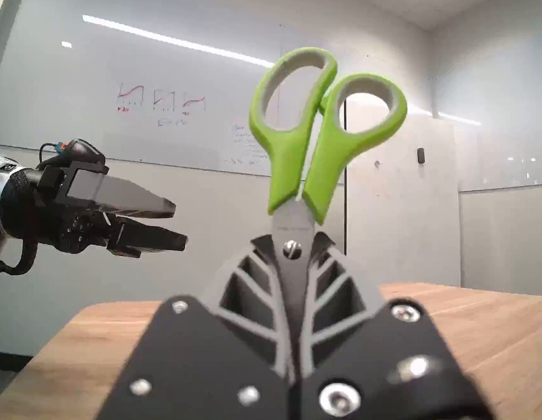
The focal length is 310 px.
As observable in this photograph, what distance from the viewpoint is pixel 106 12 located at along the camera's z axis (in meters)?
1.698

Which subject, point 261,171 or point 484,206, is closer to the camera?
point 261,171

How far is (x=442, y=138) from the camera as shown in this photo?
244.8 cm

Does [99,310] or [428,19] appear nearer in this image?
[99,310]

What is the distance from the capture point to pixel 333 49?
2.411 m

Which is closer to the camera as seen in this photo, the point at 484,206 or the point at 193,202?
the point at 193,202

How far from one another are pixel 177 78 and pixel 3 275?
4.932 ft

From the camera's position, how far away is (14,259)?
5.079 ft

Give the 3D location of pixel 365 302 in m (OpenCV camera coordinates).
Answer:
(0.025, 0.025, 0.084)

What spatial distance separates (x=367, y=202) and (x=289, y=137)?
2144 mm

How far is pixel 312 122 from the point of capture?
5.24 inches

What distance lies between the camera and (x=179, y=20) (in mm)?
1888

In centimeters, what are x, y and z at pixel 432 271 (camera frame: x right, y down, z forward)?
(125.9, 50.6, 238.6)

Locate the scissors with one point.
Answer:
(301, 151)

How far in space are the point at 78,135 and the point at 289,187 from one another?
1.945 m

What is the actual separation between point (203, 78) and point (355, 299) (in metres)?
2.126

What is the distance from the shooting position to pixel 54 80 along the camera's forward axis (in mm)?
1604

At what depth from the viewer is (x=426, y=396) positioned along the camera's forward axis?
0.053 meters
